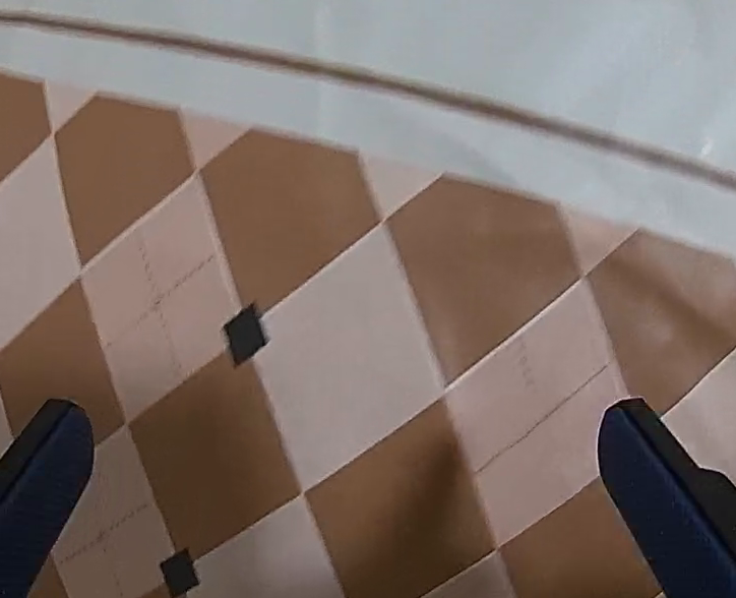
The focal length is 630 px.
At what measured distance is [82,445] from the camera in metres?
0.108

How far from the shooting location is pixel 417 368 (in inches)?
6.93

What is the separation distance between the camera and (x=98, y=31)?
0.191m

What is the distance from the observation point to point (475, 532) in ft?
0.567

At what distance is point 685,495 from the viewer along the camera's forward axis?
0.085 meters

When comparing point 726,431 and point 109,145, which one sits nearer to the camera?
point 726,431

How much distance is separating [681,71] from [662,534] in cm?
14.2

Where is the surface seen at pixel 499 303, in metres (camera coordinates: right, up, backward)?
(0.037, -0.002, -0.174)

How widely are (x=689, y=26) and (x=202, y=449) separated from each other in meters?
0.203

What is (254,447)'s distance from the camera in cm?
18.1

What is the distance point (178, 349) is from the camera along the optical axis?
18.4 cm

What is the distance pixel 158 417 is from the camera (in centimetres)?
18.4

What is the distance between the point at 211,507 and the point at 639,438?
130mm

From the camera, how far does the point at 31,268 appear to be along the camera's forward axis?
19.1 cm

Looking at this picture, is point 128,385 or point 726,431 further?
point 128,385

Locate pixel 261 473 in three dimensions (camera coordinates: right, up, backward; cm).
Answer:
(-3.1, -5.3, -18.0)

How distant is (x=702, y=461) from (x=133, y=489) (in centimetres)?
17.6

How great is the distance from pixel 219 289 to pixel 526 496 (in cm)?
10.9

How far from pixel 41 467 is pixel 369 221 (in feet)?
0.376

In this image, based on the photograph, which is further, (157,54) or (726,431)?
(157,54)

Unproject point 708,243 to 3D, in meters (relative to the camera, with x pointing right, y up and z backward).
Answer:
(0.102, 0.014, -0.167)
